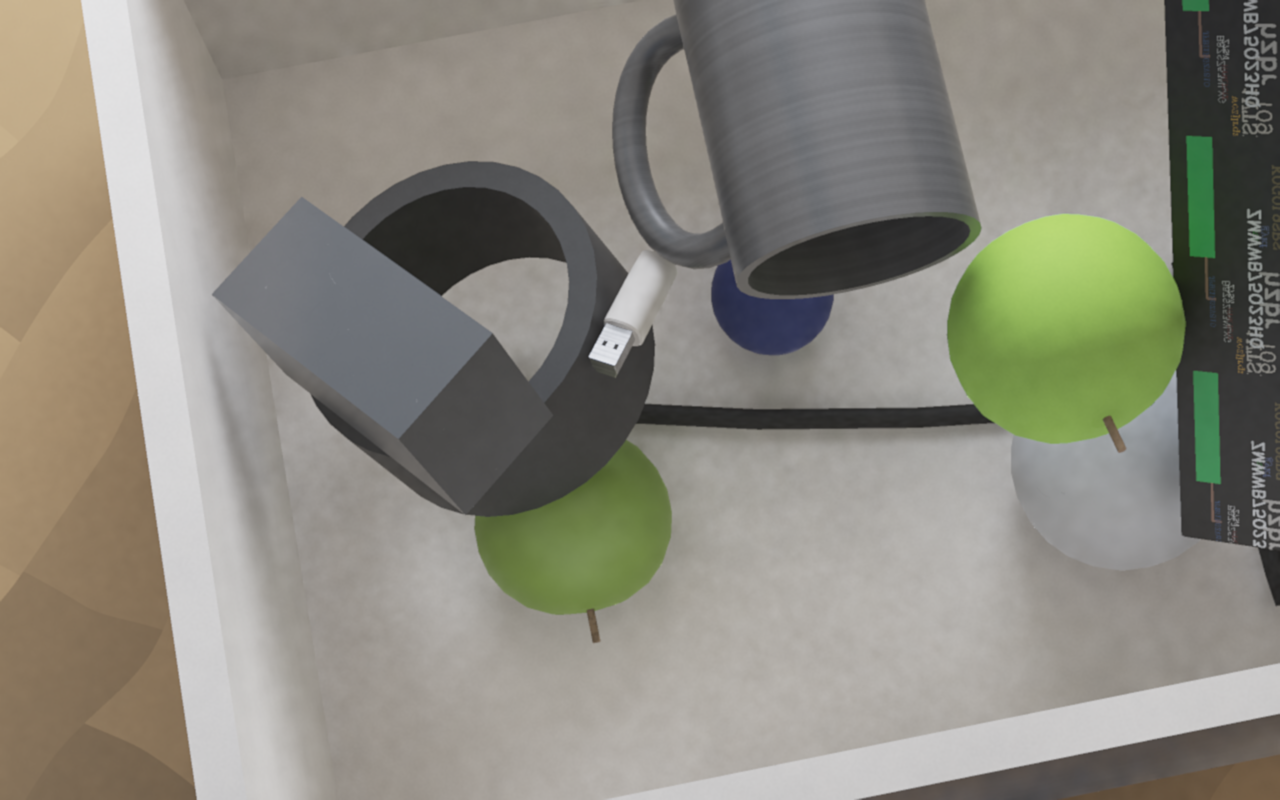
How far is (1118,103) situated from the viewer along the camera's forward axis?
29.74 inches

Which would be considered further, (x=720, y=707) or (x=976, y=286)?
(x=720, y=707)

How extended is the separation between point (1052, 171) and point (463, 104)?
19.8 cm

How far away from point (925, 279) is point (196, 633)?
296mm

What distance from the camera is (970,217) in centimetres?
57.6

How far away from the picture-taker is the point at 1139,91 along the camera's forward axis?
75.7 centimetres

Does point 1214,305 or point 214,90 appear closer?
point 1214,305

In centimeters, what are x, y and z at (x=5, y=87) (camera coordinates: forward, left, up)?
(76.6, 21.5, 10.6)

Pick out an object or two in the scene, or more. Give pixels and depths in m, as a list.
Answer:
- mug (805, 143): 0.566 m

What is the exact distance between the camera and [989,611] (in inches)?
28.01

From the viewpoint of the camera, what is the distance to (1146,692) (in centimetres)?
53.7

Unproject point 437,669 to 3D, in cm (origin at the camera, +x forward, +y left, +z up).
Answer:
(70.9, 6.4, -8.5)

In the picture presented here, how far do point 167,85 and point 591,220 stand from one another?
166mm

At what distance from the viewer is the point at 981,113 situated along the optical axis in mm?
755

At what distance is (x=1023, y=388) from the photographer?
588 mm

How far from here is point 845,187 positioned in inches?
22.11

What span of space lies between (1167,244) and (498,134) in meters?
0.224

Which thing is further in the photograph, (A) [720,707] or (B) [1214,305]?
(A) [720,707]
